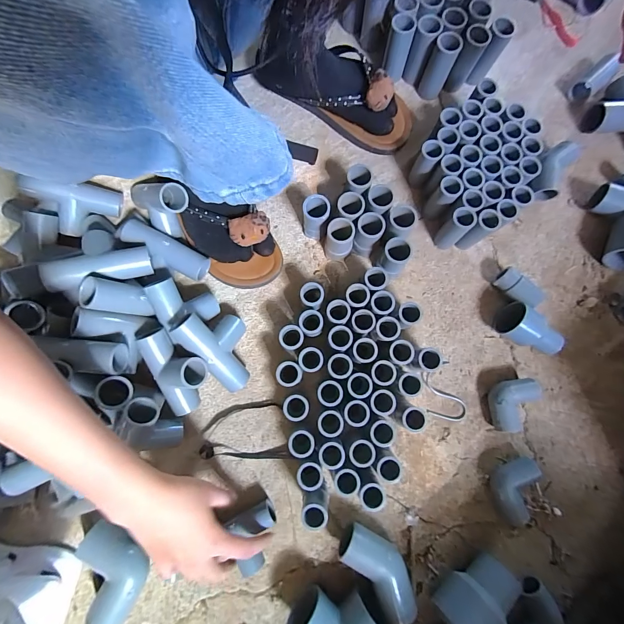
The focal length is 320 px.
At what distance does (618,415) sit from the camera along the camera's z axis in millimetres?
400

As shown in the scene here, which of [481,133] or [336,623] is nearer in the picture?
[336,623]

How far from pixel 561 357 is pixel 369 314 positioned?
0.275m

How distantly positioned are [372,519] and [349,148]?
0.500 m

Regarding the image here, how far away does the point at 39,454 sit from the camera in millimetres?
233

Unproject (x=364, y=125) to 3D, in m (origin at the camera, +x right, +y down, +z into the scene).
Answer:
(0.075, -0.268, 0.454)

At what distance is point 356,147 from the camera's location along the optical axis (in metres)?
0.470

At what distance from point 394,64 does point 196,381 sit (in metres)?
0.533

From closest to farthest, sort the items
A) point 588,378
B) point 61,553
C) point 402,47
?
point 61,553 → point 588,378 → point 402,47

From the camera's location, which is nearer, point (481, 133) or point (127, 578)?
point (127, 578)

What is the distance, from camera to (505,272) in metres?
0.418

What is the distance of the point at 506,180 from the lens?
1.303 ft

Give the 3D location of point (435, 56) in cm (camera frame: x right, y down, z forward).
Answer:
(16.9, -35.0, 43.4)

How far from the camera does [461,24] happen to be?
0.422 metres

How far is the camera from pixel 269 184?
9.34 inches

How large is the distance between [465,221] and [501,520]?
358 millimetres

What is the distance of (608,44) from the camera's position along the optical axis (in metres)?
0.501

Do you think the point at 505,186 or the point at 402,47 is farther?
the point at 402,47

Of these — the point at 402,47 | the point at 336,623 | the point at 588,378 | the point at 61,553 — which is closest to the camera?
the point at 336,623

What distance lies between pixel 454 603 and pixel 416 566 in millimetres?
51

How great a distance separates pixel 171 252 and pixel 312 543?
389 millimetres

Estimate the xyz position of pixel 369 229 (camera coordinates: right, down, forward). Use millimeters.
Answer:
(71, -102, 391)

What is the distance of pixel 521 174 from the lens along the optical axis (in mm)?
400
